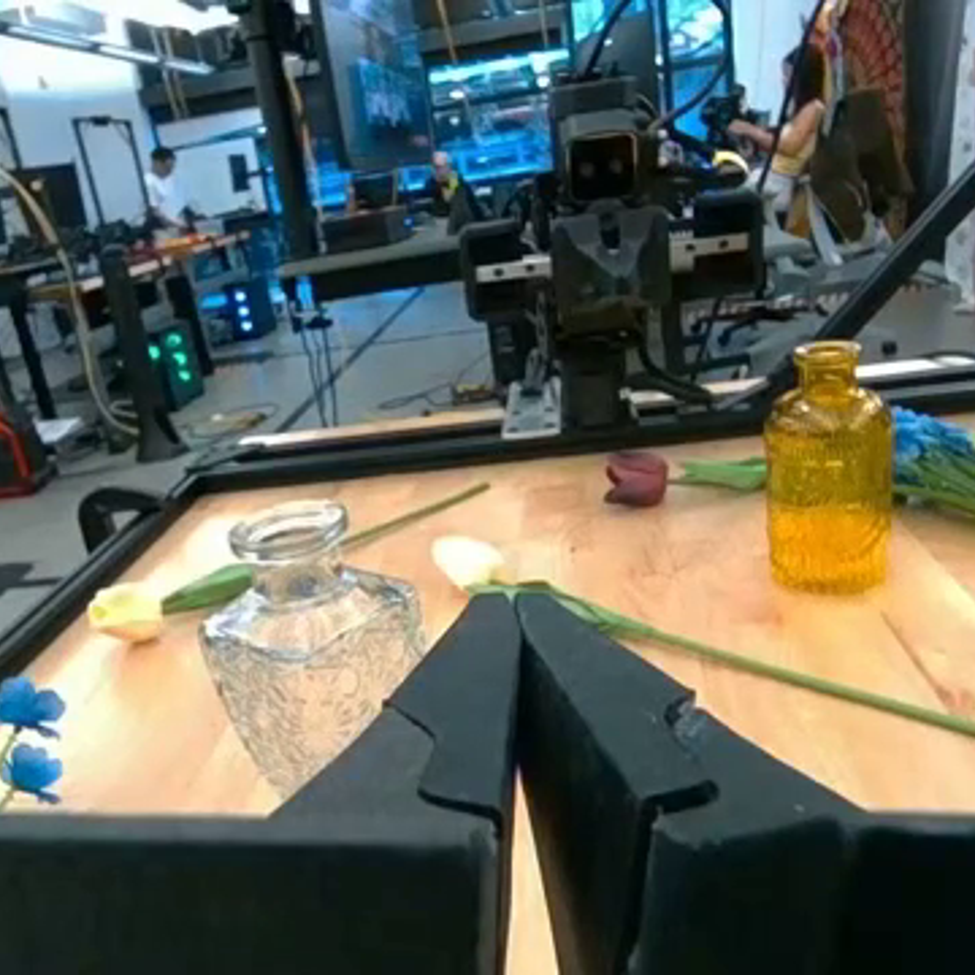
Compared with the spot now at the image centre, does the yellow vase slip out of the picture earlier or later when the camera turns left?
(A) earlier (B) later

A

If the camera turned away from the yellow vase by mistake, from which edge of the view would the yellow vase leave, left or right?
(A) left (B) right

B

